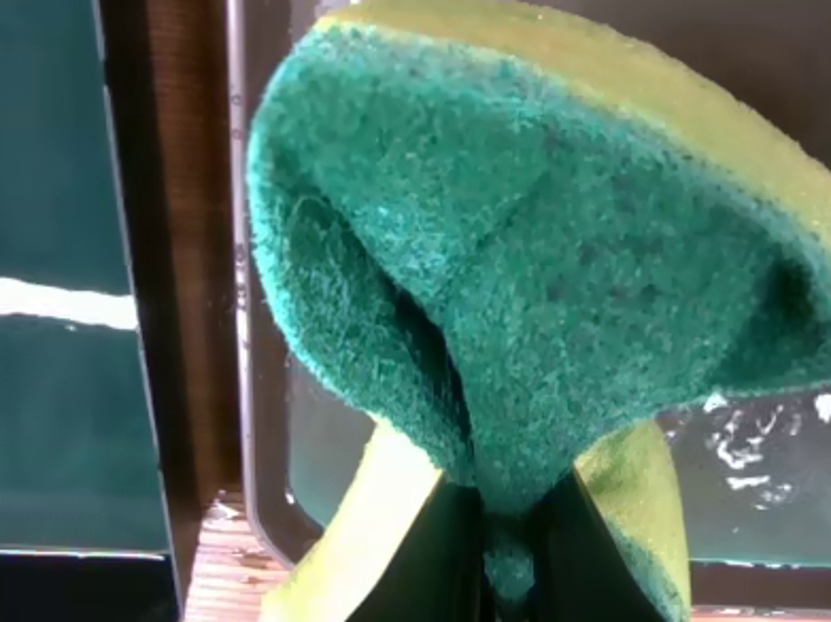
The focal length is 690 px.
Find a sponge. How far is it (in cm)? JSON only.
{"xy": [562, 251], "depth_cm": 6.9}
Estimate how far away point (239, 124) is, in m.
0.194
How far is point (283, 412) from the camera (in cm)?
24.8
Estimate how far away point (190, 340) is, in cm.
23.4
